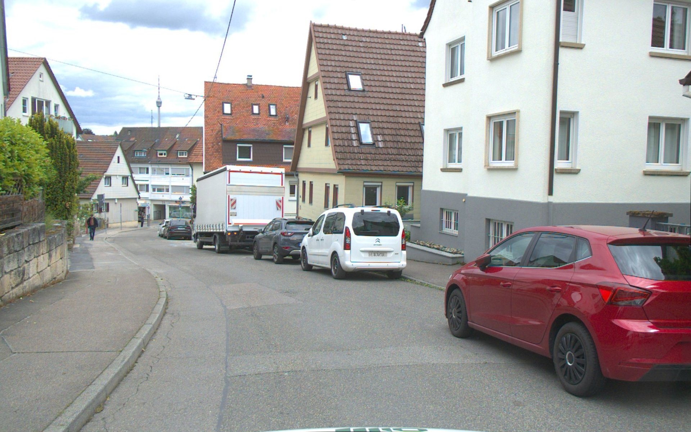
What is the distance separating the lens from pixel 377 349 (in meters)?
6.74

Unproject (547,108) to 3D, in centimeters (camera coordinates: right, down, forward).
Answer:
(466, -236, 1380)

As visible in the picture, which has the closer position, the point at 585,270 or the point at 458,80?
the point at 585,270

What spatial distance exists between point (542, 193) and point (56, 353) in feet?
36.7

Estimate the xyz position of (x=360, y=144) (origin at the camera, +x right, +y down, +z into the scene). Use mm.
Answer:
(397, -2873, 25753)

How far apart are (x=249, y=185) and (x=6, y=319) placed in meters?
16.9

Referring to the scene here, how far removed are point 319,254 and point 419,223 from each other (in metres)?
10.1

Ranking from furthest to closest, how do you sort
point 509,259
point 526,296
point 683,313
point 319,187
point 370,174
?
1. point 319,187
2. point 370,174
3. point 509,259
4. point 526,296
5. point 683,313

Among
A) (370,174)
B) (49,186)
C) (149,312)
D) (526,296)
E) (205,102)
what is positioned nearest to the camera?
(526,296)

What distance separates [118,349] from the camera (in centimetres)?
643

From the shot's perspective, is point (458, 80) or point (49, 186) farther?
point (458, 80)

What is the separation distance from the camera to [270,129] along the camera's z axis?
4696 cm

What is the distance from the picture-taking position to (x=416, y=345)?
708 cm

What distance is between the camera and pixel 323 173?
2864 centimetres

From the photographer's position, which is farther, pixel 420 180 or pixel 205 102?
pixel 205 102

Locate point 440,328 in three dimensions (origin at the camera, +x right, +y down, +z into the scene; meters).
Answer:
(1.24, 1.55, 8.10)

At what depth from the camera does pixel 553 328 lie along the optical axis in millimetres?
5488

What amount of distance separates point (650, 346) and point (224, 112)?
45.1 m

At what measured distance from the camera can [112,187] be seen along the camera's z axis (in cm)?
6994

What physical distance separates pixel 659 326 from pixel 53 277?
11.4 meters

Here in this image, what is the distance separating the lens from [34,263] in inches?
418

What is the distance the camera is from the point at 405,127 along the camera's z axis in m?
27.0

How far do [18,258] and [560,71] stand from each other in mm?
11857
